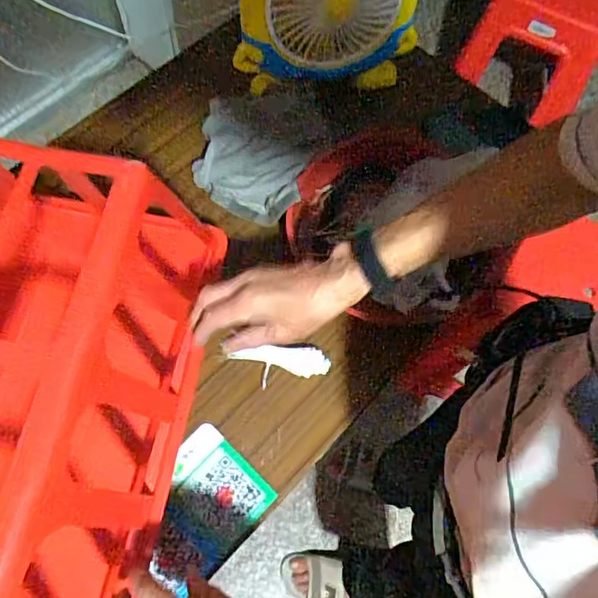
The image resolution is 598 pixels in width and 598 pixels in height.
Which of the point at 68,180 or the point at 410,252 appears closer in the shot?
the point at 410,252

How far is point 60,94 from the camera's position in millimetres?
1615

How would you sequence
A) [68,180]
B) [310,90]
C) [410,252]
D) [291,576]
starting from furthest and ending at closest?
[291,576]
[310,90]
[68,180]
[410,252]

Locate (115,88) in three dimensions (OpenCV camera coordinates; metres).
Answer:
(-0.628, -0.720, 1.773)

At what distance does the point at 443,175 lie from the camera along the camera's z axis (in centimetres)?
67.8

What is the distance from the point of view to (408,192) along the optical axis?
71.8cm

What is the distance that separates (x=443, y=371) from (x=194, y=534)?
13.94 inches

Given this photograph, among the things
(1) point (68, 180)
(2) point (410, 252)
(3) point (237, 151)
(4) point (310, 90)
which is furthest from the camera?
(4) point (310, 90)

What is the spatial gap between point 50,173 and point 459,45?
2.899 feet

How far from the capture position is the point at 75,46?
1.64m

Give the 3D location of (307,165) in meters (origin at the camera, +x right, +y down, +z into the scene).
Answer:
(0.011, -0.186, 0.725)

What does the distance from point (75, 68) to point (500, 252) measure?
160.2cm

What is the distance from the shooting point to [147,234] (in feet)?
2.11

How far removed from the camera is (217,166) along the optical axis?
71.5 centimetres

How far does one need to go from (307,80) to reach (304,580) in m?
1.04

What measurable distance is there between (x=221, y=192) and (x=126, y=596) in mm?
486

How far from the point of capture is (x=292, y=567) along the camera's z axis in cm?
119.5

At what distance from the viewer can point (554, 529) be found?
0.869ft

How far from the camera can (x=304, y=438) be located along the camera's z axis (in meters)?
0.63

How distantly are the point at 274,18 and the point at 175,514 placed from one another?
0.64 m

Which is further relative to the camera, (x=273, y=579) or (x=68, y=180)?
(x=273, y=579)

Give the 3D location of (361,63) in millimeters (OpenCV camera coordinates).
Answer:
(96, -362, 801)

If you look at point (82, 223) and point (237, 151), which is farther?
point (237, 151)
